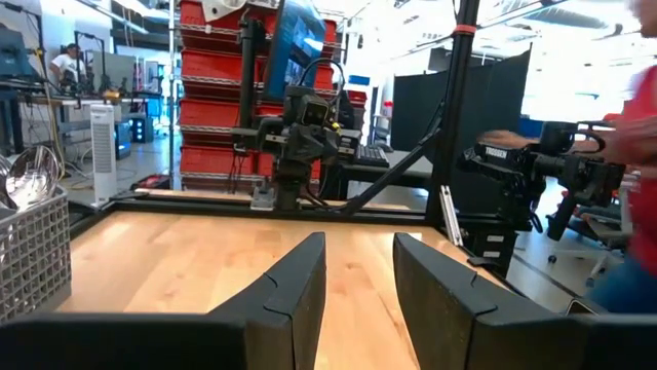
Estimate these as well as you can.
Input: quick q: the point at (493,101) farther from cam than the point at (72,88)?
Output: nope
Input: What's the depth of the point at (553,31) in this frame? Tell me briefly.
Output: It's roughly 15.4 ft from the lens.
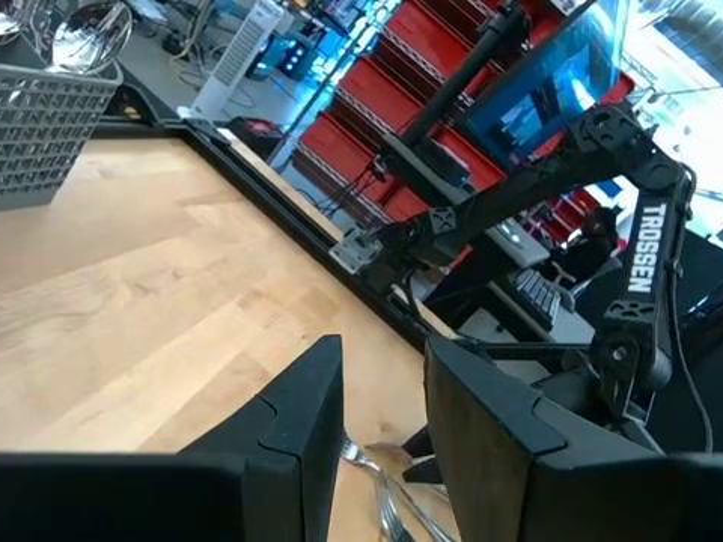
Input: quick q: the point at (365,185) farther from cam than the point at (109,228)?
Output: yep
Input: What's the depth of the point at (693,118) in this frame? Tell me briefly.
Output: It's roughly 13.0 ft from the lens.
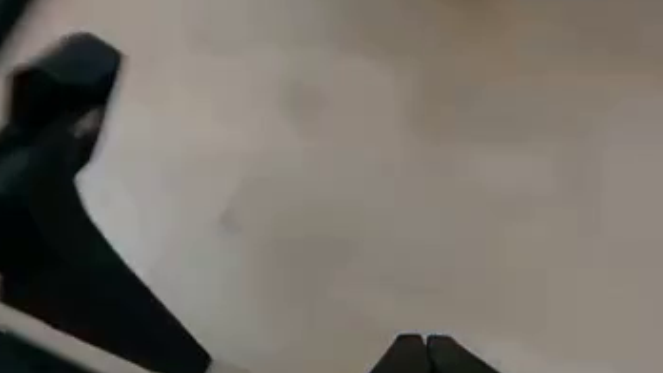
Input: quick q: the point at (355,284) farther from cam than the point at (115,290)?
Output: yep
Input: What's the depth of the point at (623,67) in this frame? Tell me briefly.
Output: It's roughly 0.7 ft from the lens.
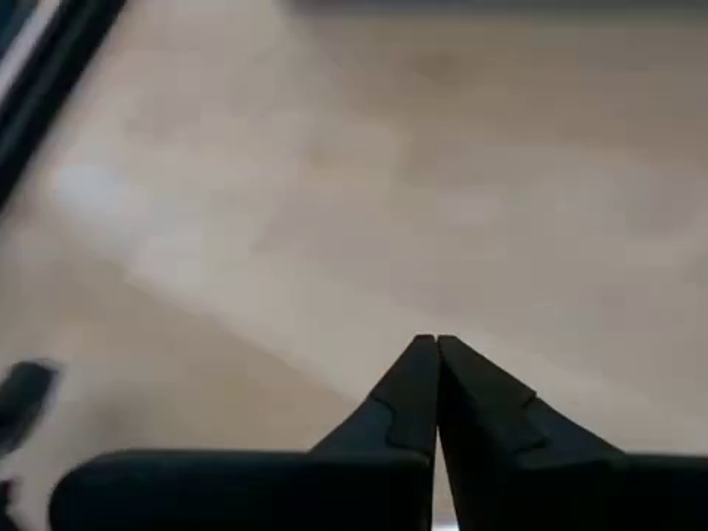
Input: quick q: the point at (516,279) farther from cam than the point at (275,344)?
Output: nope
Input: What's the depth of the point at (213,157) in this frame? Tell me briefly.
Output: It's roughly 1.1 ft from the lens.
